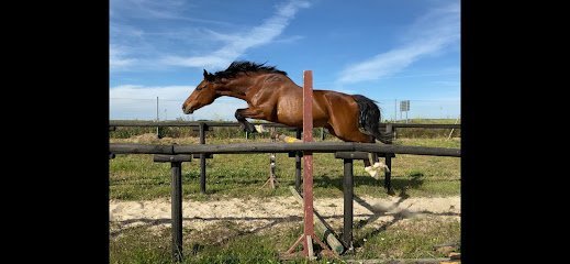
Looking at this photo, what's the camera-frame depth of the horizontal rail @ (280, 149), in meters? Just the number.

4.368

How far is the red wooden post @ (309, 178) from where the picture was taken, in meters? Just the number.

4.291

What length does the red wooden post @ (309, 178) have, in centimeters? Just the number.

158.3

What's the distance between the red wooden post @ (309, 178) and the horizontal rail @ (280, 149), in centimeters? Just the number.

36.3

